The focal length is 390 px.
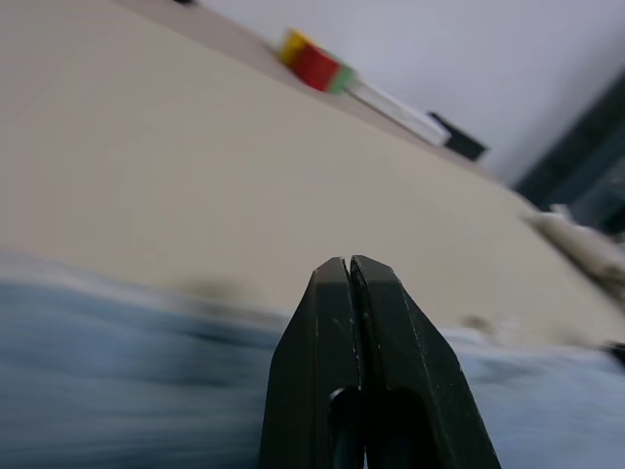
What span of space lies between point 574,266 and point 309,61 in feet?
1.478

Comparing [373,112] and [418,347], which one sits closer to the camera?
[418,347]

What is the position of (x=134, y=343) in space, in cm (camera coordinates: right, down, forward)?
(-4.0, 2.4, 8.6)

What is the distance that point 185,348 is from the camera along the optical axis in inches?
3.53

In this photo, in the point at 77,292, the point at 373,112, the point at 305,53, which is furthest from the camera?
the point at 373,112

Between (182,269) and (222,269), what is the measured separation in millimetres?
13

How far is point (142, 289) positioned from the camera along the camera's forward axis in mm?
99

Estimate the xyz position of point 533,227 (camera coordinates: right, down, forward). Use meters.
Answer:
(0.340, -0.018, 0.588)

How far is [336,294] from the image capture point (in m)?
0.077

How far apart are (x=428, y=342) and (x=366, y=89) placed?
58.2cm

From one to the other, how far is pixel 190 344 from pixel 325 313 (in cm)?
3.9

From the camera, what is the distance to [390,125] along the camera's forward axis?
0.581 m

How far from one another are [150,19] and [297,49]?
0.204 meters

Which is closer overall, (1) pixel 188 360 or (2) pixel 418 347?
(2) pixel 418 347

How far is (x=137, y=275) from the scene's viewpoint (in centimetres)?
10.2

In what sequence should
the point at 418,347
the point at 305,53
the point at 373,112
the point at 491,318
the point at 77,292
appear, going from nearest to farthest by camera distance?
1. the point at 418,347
2. the point at 77,292
3. the point at 491,318
4. the point at 305,53
5. the point at 373,112

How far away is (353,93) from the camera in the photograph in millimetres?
592

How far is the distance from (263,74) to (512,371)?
0.337 meters

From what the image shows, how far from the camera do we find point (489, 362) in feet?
0.489

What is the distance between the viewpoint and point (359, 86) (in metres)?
0.588

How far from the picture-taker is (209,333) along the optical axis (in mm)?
96

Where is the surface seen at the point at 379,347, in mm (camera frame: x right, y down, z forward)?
(11, 18, 64)
